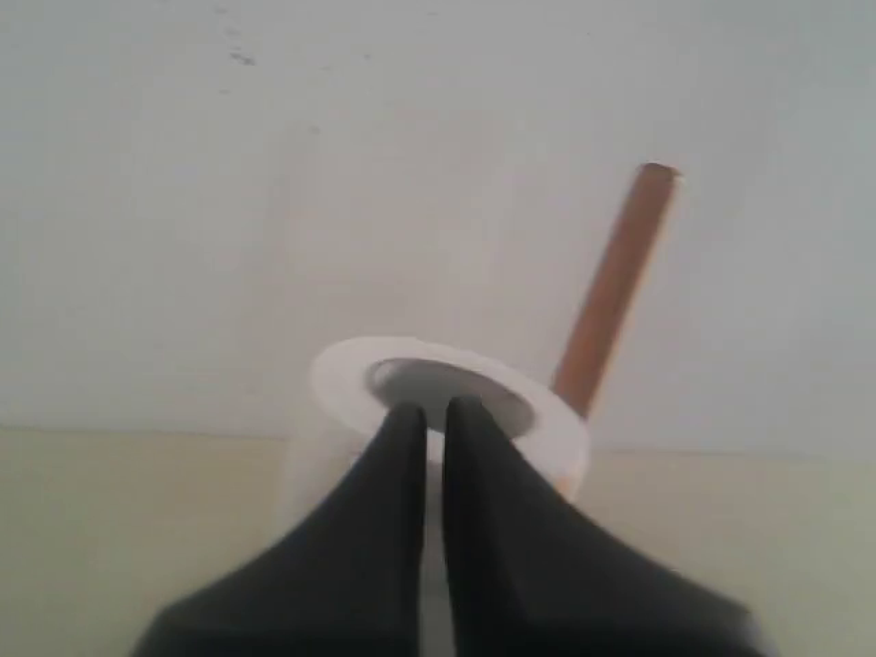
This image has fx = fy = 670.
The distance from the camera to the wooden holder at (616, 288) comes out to 34.7 centimetres.
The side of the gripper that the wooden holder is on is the right.
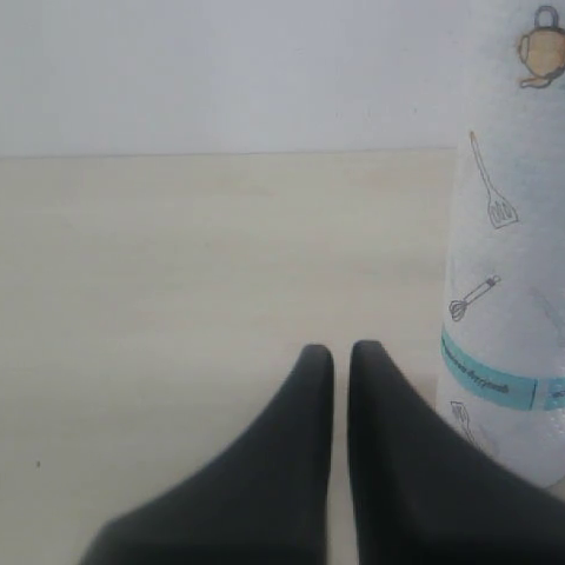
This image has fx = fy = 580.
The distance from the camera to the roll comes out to 22.7 centimetres.
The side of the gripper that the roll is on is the right.
